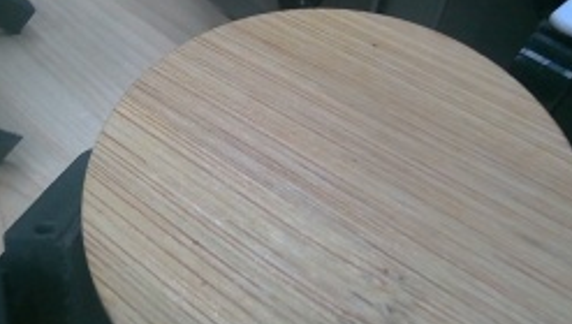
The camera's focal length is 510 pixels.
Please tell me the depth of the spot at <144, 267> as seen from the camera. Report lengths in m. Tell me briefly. The spot at <144, 267> sits 0.064 m from the camera.
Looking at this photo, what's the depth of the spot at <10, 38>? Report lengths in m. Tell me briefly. The camera is separated from the spot at <10, 38> by 0.267 m.
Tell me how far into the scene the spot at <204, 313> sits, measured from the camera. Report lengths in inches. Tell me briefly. The camera sees the spot at <204, 313> at a depth of 2.4 in.
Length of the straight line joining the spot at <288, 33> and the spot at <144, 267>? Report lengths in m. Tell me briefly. The Euclidean distance from the spot at <288, 33> to the spot at <144, 267> measures 0.045 m.
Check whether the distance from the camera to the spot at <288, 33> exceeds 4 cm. Yes.
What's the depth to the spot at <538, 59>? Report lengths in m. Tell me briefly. From the viewpoint of this photo, the spot at <538, 59> is 0.124 m away.
